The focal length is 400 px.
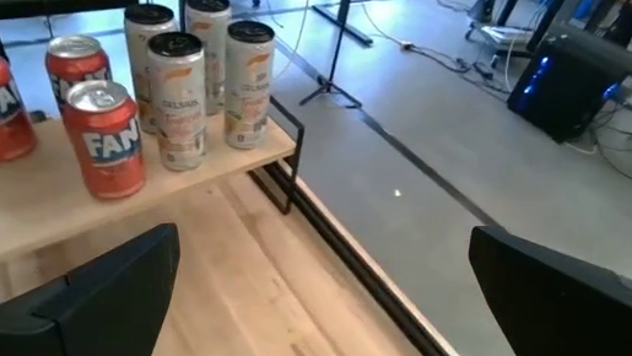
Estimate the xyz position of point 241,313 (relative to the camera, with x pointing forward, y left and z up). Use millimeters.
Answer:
(523, 99, -179)

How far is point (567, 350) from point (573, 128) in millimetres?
2981

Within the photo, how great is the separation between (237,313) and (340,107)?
2.112 m

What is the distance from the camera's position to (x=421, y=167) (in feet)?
7.268

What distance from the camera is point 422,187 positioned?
209.9 centimetres

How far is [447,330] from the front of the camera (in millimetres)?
1531

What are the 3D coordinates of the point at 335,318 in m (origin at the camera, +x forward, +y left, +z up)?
(0.541, -0.026, -0.190)

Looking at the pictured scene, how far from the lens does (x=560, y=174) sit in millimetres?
2384

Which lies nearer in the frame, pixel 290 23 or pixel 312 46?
pixel 312 46

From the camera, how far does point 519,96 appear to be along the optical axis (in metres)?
2.791

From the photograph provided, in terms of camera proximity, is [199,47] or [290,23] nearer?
[199,47]

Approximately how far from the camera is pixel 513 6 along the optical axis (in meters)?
3.669

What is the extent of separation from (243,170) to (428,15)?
3.999 meters

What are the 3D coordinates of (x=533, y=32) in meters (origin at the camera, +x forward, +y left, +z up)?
(3.355, -1.810, 1.216)

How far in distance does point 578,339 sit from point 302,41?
3.227 meters

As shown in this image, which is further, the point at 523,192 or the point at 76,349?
the point at 523,192

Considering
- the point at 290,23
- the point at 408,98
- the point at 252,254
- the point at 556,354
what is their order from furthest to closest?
the point at 290,23 → the point at 408,98 → the point at 252,254 → the point at 556,354

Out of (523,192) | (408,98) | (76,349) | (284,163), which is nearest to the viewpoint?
(76,349)

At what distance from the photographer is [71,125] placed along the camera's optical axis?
0.363 metres

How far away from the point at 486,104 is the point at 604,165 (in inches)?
31.46

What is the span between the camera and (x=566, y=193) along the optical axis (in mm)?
2267

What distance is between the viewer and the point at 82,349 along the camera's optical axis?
6.3 cm

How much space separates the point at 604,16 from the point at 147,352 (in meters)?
3.448
